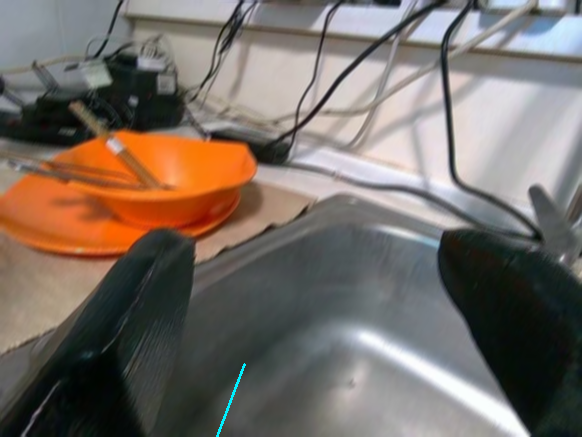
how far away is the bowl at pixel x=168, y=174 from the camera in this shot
43 centimeters

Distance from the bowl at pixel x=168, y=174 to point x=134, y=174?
5 centimeters

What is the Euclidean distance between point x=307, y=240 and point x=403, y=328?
17 centimeters

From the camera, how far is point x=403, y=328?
46 centimeters

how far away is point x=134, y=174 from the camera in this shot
39 centimeters

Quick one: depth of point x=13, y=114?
61 centimeters

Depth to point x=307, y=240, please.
41 centimeters

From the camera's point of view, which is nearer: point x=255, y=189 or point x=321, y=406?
point x=321, y=406

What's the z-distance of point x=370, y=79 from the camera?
52 centimeters

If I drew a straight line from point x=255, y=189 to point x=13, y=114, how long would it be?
46 centimeters

